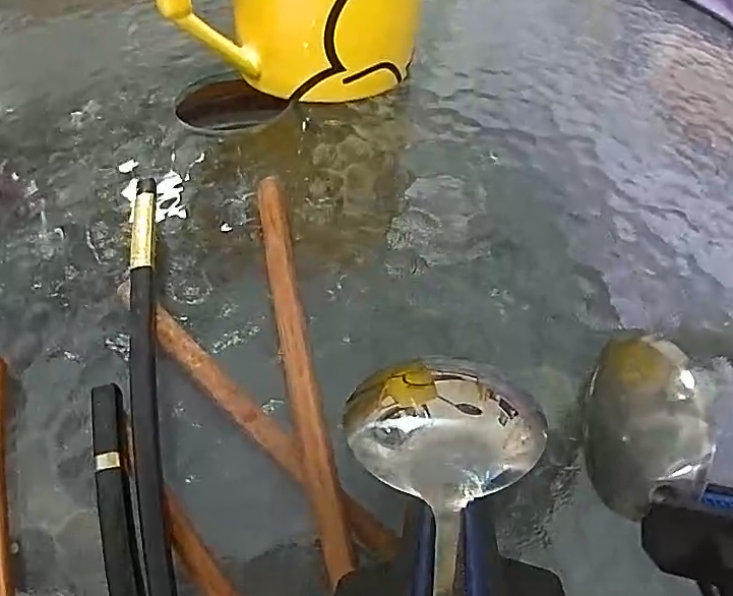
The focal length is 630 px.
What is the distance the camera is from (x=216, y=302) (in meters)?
0.181

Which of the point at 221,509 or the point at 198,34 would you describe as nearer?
the point at 221,509

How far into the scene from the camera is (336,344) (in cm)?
17.3

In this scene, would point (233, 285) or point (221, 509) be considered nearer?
point (221, 509)

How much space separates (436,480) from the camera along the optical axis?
12.8 centimetres

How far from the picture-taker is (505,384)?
0.143 metres

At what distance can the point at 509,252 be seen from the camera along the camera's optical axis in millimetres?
202

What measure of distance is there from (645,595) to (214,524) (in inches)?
4.14

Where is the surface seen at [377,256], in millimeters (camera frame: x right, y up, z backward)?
(3, 13, -197)

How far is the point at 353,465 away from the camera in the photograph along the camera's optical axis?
0.148 m

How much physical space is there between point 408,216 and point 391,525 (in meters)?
0.108

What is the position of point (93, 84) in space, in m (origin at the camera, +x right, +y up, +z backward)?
(-0.132, 0.102, -0.266)

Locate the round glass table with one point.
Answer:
(658, 160)

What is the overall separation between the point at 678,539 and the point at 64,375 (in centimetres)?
16.3

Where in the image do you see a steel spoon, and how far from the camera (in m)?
[446, 436], 0.134 m

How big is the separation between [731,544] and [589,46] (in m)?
0.304

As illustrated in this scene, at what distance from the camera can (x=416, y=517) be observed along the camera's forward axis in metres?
0.111

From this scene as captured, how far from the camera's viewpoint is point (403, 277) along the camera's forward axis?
0.628 ft

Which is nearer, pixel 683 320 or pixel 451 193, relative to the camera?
pixel 683 320
